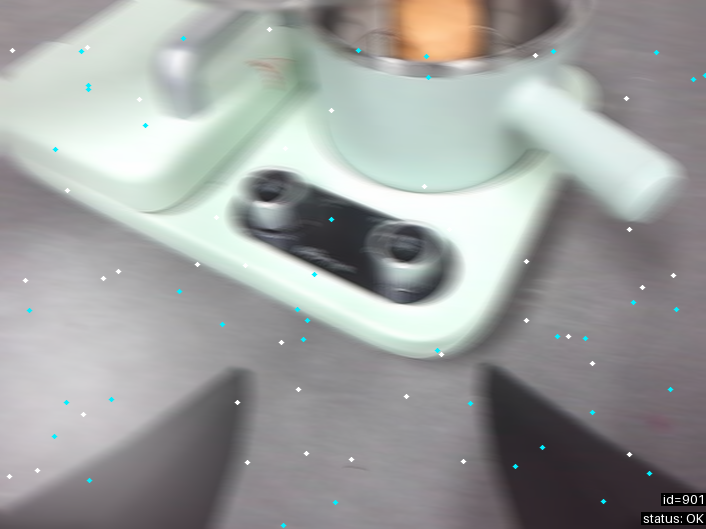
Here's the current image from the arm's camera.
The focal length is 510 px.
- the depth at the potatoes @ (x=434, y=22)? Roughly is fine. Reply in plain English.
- The camera is separated from the potatoes @ (x=434, y=22) by 27 centimeters.
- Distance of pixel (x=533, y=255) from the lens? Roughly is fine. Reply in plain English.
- The estimated depth of pixel (x=533, y=255) from the camera is 34 centimeters.
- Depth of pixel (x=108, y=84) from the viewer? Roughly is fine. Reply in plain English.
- Pixel (x=108, y=84) is at a depth of 33 centimeters.
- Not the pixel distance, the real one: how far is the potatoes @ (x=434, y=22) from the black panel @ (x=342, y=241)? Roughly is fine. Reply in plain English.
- The actual distance between the potatoes @ (x=434, y=22) and the black panel @ (x=342, y=241) is close to 13 centimeters.
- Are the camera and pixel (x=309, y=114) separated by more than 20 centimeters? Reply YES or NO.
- YES
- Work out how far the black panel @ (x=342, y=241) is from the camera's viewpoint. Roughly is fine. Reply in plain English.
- From the viewpoint of this photo, the black panel @ (x=342, y=241) is 29 centimeters away.
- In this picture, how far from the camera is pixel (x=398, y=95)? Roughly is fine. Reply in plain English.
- Pixel (x=398, y=95) has a depth from the camera of 25 centimeters.
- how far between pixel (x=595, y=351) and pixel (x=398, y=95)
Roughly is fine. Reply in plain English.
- A straight line from pixel (x=595, y=351) to pixel (x=398, y=95) would be 18 centimeters long.
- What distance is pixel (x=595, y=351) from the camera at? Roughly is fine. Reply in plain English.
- Along the camera's viewing axis, pixel (x=595, y=351) is 30 centimeters out.
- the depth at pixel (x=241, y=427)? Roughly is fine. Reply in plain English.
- In camera coordinates, pixel (x=241, y=427) has a depth of 12 centimeters.
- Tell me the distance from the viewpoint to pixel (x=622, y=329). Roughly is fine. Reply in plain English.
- The range from the camera to pixel (x=622, y=329) is 30 centimeters.
